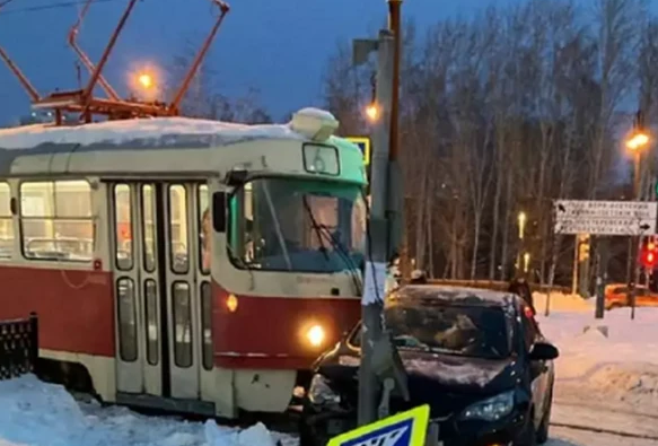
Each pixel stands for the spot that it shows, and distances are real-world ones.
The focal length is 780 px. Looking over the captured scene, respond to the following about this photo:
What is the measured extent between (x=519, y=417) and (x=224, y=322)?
3.32m

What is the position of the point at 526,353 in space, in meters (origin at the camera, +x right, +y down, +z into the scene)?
(1.86, 1.23, 7.25)

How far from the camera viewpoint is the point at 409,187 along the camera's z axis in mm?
43497

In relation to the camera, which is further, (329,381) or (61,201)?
(61,201)

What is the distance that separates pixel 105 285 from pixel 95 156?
4.80 ft

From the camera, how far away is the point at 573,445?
8.16m

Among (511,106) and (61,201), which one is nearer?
(61,201)

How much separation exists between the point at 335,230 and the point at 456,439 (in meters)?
3.08

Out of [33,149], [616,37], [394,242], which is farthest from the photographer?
[616,37]

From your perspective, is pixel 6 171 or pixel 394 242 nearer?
pixel 394 242

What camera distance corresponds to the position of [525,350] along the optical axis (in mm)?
7291

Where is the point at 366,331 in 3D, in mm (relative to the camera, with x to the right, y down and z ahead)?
(302, 868, 6280)

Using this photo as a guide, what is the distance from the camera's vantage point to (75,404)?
27.9 ft

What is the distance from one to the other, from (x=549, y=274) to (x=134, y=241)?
115 ft

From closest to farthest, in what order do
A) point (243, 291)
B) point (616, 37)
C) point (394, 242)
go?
point (394, 242) → point (243, 291) → point (616, 37)

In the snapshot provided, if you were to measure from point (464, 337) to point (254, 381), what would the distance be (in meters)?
2.32

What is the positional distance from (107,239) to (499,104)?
35671 mm

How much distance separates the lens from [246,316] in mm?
8209

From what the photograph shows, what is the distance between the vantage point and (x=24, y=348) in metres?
9.14

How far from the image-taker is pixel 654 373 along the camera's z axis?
1108cm

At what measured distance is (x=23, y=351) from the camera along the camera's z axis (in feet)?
29.9

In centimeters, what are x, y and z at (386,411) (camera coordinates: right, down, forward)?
(47, 152, 633)

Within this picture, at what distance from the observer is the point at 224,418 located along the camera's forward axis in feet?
27.7
